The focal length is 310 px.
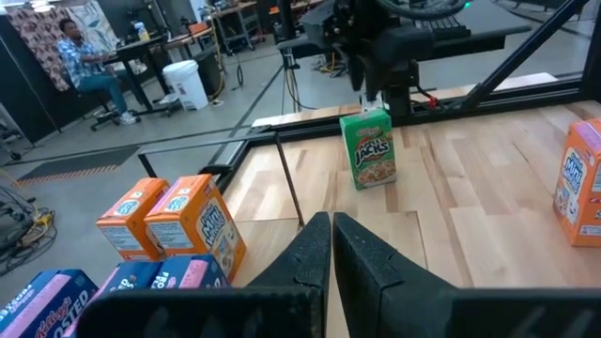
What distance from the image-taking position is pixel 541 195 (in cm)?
41.7

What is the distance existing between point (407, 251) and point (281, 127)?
489 mm

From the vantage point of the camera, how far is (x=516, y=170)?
47.3 centimetres

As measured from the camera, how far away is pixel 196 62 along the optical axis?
4.130m

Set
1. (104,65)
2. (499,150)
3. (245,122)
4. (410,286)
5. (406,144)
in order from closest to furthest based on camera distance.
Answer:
(410,286) → (499,150) → (406,144) → (245,122) → (104,65)

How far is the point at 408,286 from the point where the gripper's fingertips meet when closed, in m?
0.053

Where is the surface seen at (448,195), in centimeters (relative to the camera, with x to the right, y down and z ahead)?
(22.1, 3.6, 46.0)

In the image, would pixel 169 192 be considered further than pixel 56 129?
No

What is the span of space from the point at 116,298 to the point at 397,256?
0.187 feet

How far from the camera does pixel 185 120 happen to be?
3866 millimetres

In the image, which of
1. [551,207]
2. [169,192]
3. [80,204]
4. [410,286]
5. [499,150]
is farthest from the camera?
[80,204]

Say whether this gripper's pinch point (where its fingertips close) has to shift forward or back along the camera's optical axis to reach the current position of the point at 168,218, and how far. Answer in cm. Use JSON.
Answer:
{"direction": "forward", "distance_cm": 17.9}

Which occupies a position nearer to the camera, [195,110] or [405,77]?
[405,77]

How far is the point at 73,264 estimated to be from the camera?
1.910 m

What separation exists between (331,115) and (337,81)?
9.690 ft

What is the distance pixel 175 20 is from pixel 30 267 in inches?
156.26

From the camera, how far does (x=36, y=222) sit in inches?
95.27

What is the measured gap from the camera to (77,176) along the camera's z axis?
3139 mm

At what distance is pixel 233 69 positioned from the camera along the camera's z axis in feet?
17.101

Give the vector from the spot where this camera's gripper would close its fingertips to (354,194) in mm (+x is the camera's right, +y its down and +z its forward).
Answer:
(77, 20, 406)

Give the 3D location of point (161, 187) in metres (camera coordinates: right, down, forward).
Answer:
(-0.162, 0.018, 0.346)

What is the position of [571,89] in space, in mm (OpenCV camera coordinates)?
(534, -163, 598)

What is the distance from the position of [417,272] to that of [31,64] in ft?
19.190

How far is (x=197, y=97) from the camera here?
4071 millimetres

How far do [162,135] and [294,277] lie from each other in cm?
390.4

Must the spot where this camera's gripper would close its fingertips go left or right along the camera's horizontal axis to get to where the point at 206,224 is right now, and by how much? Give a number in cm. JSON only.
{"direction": "left", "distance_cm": 11.3}
